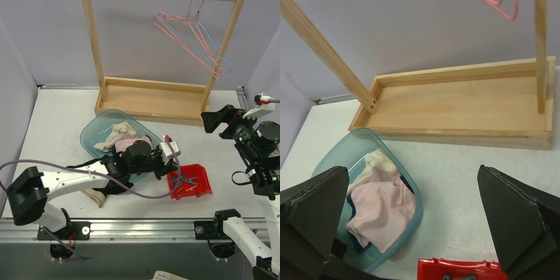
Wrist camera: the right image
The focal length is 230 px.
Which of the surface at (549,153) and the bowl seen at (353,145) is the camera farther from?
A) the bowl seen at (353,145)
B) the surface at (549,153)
A) the bowl seen at (353,145)
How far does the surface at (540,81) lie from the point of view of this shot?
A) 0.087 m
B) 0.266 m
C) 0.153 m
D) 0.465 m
D) 0.465 m
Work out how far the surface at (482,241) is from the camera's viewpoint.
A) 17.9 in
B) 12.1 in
A) 17.9 in
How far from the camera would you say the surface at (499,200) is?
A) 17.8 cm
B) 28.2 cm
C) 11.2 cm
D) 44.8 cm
C) 11.2 cm
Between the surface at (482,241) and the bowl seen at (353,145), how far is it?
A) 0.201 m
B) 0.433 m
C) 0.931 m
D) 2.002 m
B) 0.433 m
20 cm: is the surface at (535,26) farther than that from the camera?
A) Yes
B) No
A) Yes
